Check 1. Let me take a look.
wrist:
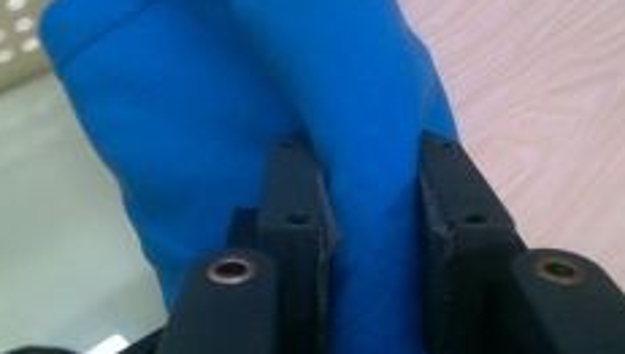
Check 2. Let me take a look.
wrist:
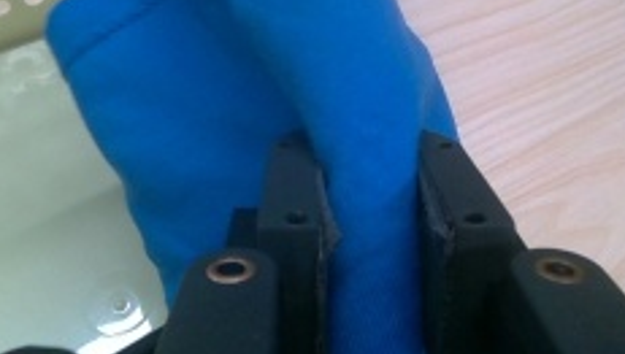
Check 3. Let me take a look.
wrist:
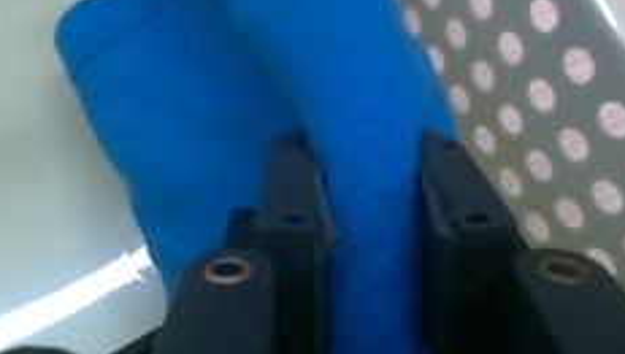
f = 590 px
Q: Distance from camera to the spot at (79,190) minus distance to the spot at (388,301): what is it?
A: Subtracting the depth of the spot at (388,301) from that of the spot at (79,190) gives 0.085 m.
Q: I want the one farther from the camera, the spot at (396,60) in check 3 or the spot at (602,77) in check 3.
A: Comparing the spot at (396,60) in check 3 with the spot at (602,77) in check 3, the object at greater depth is the spot at (602,77) in check 3.
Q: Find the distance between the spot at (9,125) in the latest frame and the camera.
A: The spot at (9,125) in the latest frame sits 0.177 m from the camera.
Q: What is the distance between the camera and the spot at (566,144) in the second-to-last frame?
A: Seen from the camera, the spot at (566,144) in the second-to-last frame lies at a depth of 0.304 m.
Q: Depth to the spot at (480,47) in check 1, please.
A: From the lens, the spot at (480,47) in check 1 is about 0.412 m away.
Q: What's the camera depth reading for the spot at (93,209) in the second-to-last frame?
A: The depth of the spot at (93,209) in the second-to-last frame is 0.238 m.
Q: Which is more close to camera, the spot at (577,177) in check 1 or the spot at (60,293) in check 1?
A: Between the spot at (577,177) in check 1 and the spot at (60,293) in check 1, the one that comes first in depth is the spot at (60,293) in check 1.
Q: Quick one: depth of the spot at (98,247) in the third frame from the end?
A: Looking through the camera, the spot at (98,247) in the third frame from the end is about 0.292 m away.
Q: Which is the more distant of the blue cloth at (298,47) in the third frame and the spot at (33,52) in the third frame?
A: Comparing the spot at (33,52) in the third frame and the blue cloth at (298,47) in the third frame, the more distant object is the spot at (33,52) in the third frame.
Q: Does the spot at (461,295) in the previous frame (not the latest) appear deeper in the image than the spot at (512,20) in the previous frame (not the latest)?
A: Nope
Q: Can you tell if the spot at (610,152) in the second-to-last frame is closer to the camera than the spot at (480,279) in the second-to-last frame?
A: Nope
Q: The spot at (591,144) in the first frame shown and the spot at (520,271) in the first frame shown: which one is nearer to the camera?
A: Of the spot at (520,271) in the first frame shown and the spot at (591,144) in the first frame shown, the one nearer the lens is the spot at (520,271) in the first frame shown.
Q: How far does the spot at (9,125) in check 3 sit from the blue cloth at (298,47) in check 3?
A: Going straight from the blue cloth at (298,47) in check 3 to the spot at (9,125) in check 3 covers 0.122 m.
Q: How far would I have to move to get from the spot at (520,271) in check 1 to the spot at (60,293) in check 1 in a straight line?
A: The 3D distance between the spot at (520,271) in check 1 and the spot at (60,293) in check 1 comes to 0.255 m.
